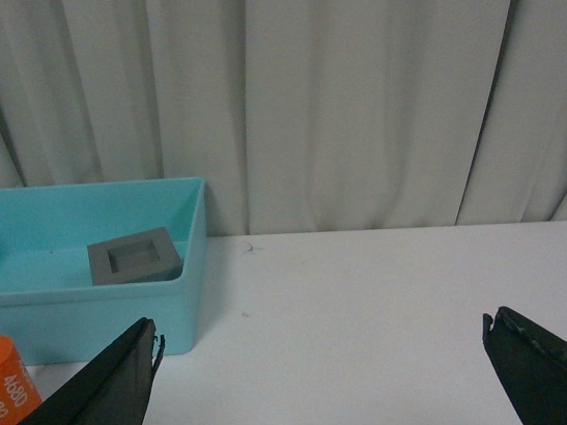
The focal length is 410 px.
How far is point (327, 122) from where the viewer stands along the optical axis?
548mm

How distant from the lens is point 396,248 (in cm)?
59.4

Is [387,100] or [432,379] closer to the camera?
[432,379]

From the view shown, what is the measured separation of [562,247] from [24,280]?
29.33 inches

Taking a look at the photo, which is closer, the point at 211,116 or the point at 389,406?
the point at 389,406

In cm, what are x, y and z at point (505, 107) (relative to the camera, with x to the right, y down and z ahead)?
(28.1, -13.3, 53.2)

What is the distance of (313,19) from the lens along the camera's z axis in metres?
0.47

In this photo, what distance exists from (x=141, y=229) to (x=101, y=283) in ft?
0.65

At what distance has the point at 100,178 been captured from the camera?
1.882 feet

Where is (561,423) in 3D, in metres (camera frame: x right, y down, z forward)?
(0.053, 0.040, 0.078)

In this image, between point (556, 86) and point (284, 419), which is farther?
point (556, 86)

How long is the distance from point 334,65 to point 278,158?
0.13 metres

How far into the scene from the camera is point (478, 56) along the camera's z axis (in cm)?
49.5

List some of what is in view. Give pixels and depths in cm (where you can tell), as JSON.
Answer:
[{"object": "cube", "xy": [135, 258], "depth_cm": 45.4}, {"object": "blue box", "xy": [76, 298]}]

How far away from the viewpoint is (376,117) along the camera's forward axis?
552 millimetres

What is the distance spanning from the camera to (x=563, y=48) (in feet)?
1.62

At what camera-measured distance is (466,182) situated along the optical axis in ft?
2.00

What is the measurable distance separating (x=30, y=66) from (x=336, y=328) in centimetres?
45.9
